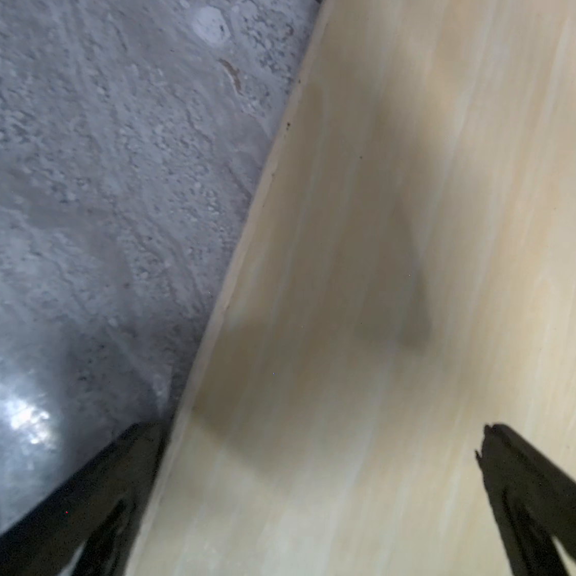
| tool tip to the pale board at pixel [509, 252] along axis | 5.5 cm. |
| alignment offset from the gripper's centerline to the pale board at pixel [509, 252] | Right: 7.1 cm and up: 2.9 cm. |
